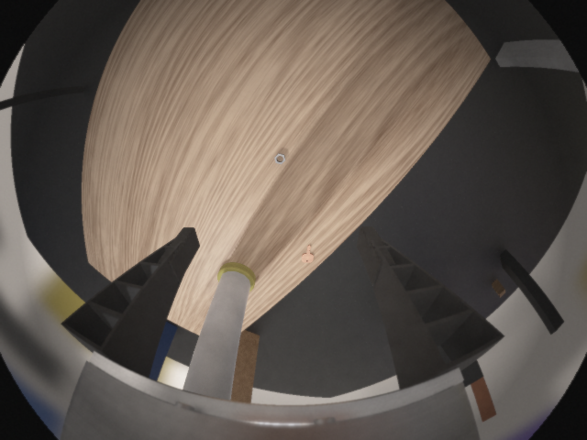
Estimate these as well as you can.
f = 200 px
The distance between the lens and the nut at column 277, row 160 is 31.1cm.
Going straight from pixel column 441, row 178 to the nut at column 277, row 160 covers 122.8cm.
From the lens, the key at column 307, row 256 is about 40.8cm away.
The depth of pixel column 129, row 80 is 22.5cm.
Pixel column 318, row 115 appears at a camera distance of 28.0cm.
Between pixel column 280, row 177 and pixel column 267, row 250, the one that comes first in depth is pixel column 280, row 177.
